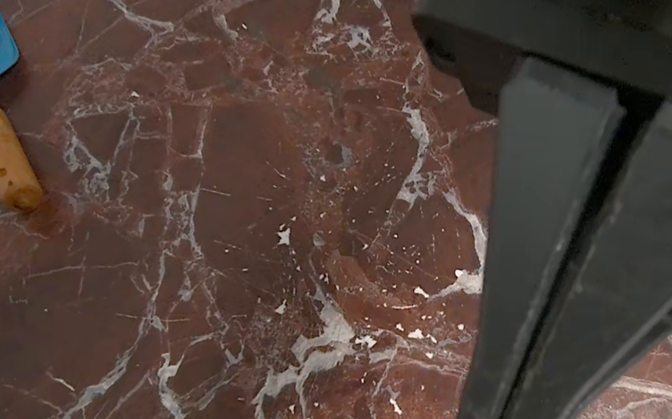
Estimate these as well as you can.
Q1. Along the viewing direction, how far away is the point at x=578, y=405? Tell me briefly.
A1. Estimated at 85mm.

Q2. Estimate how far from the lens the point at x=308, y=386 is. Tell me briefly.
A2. Approximately 323mm.

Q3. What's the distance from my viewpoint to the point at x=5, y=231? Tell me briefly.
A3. Close to 400mm.

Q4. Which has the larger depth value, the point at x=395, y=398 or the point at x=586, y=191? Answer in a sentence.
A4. It would be the point at x=395, y=398.

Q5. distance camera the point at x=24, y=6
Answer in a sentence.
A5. It's 517mm away.

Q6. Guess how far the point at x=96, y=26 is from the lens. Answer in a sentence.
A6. I'd say 500mm.

